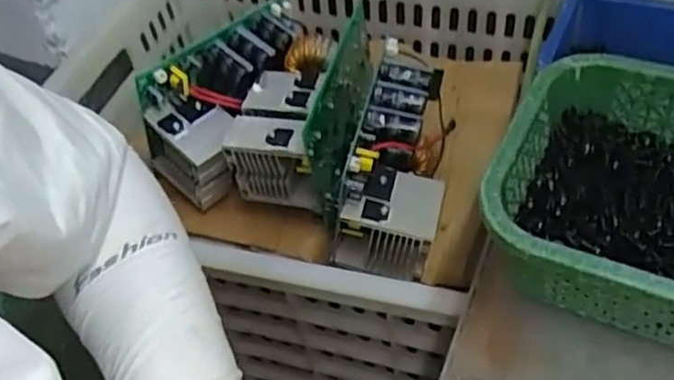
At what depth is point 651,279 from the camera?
30.5 cm

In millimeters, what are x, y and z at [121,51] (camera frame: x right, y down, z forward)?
(-253, -163, 814)

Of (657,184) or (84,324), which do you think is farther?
(657,184)

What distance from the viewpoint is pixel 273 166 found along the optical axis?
0.529 metres

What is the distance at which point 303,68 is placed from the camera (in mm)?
576

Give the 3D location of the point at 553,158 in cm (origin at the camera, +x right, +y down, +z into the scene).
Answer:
(13.1, -1.9, 41.9)

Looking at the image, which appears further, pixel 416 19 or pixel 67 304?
pixel 416 19

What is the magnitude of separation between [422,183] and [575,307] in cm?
18.0

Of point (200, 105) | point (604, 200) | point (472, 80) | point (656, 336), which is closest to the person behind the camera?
point (656, 336)

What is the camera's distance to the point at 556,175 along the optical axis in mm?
409

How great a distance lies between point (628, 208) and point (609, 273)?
0.097m

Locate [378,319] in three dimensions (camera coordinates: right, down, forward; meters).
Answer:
(0.034, 0.106, 0.565)

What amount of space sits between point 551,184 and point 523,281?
0.066m

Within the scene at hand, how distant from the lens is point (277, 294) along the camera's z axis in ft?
1.899

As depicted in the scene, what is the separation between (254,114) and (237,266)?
12.1cm

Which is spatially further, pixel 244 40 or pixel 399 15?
pixel 399 15

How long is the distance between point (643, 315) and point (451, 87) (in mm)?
371

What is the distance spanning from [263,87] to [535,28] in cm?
37.8

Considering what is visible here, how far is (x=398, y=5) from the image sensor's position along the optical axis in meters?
0.830

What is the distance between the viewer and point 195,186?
1.902 feet

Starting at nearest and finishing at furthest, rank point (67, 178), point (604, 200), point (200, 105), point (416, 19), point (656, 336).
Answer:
point (67, 178), point (656, 336), point (604, 200), point (200, 105), point (416, 19)

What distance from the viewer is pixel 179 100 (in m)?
0.578

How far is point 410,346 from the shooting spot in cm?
56.4
